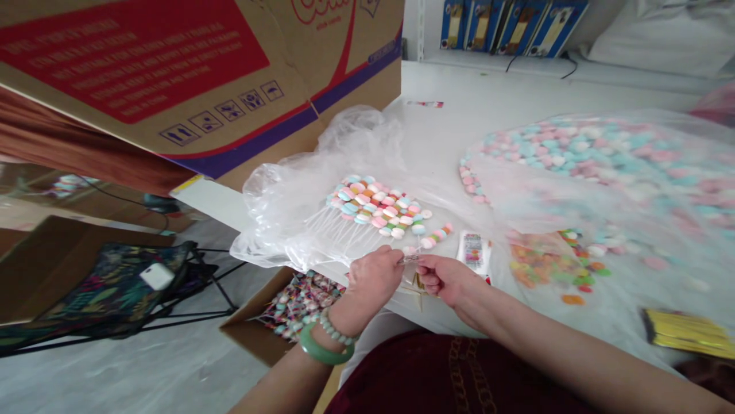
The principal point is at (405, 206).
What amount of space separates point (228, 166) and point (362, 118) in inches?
14.55

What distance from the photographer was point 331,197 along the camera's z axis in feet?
1.346

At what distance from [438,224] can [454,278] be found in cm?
18.4

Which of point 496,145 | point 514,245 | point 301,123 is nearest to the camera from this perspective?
point 514,245

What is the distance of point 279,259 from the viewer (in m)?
0.359

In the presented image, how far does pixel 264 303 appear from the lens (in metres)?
0.589

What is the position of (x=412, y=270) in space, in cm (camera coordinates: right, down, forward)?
(1.2, 15.5, 33.6)

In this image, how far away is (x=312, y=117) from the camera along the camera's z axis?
0.405 metres

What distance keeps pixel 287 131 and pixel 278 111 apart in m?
0.050

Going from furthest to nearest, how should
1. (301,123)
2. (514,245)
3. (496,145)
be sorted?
(496,145)
(301,123)
(514,245)

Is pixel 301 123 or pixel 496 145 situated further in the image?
pixel 496 145

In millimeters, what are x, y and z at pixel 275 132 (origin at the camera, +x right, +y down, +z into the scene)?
(-254, -194, 360)

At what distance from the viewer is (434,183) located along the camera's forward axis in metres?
0.417

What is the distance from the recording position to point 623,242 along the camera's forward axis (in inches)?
13.46

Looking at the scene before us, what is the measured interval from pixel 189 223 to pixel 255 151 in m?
1.244

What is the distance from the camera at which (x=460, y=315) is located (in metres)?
0.232

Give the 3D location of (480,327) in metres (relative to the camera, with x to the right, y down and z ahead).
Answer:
(0.088, 0.189, 0.217)

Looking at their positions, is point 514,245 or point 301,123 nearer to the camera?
point 514,245

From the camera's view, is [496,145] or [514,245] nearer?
[514,245]

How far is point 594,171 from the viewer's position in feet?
1.138

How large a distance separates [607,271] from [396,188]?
17.16 inches

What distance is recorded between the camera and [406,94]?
92.9 cm

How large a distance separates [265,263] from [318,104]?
1.453 ft
